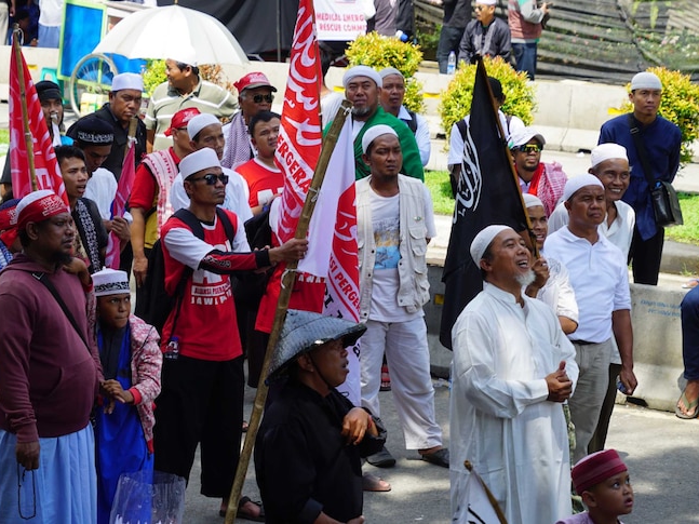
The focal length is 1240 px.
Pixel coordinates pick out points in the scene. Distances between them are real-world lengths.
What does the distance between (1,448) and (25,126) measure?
2.30 metres

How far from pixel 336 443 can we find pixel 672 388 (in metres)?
4.92

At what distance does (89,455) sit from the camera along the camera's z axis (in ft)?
18.4

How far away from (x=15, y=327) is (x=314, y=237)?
1.94 m

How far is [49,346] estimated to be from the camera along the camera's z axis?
5.33 meters

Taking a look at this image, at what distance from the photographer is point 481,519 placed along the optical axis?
17.5ft

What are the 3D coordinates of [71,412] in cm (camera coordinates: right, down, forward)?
(-121, 66, 545)

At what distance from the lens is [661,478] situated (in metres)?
7.50

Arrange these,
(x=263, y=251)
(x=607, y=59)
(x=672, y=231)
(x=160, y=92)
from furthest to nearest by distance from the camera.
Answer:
(x=607, y=59)
(x=672, y=231)
(x=160, y=92)
(x=263, y=251)

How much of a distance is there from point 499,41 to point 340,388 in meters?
11.1

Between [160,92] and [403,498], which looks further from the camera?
[160,92]

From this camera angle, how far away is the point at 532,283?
6.21 m

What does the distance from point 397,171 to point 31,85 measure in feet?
7.24

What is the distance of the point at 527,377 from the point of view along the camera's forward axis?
542 centimetres

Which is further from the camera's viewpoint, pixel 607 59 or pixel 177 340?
pixel 607 59

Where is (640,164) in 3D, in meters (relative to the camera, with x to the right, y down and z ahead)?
(2.28, -0.76, 9.66)

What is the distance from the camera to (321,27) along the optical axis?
54.2 ft

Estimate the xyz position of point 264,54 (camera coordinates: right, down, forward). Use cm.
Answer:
(-150, -366, 2186)

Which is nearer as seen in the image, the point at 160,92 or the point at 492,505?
the point at 492,505

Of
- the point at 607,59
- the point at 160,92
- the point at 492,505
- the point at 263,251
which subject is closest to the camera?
the point at 492,505

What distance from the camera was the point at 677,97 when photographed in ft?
42.2

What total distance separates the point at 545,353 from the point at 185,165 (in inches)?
88.8

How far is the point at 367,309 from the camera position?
7594 millimetres
